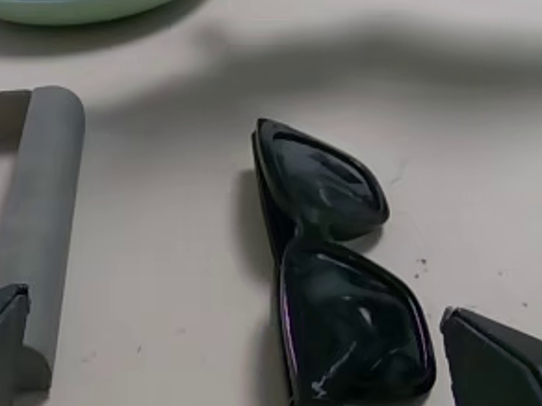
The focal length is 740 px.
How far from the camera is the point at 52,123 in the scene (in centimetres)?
31.4

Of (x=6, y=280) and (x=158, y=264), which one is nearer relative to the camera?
(x=6, y=280)

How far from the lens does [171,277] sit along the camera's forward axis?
284 millimetres

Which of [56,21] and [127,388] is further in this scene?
[56,21]

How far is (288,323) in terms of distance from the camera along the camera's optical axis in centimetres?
24.4

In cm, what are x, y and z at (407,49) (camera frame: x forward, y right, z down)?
(41.8, 7.1, -8.1)

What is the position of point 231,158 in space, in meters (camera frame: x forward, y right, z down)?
(0.343, -0.019, -0.020)

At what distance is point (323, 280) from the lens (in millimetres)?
259

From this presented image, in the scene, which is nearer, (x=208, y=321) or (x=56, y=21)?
(x=208, y=321)

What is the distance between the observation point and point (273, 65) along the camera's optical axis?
0.406 meters

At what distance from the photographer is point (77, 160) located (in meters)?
0.316

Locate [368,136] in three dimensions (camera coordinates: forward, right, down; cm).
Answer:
(35.8, 4.4, -3.0)

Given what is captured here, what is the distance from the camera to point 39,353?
0.226 metres

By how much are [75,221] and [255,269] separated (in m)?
0.082

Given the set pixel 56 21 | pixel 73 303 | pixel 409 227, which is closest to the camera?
pixel 73 303

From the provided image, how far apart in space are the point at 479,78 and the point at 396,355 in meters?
0.199

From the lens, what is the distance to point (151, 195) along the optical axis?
0.322m

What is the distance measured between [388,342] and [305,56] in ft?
0.685

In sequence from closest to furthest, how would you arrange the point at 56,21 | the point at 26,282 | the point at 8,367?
the point at 8,367 < the point at 26,282 < the point at 56,21

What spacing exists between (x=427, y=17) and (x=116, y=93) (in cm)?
18.5

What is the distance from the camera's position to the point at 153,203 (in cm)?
31.8

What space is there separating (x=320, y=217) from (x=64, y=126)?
11.9 cm

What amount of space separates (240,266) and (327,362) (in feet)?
0.225
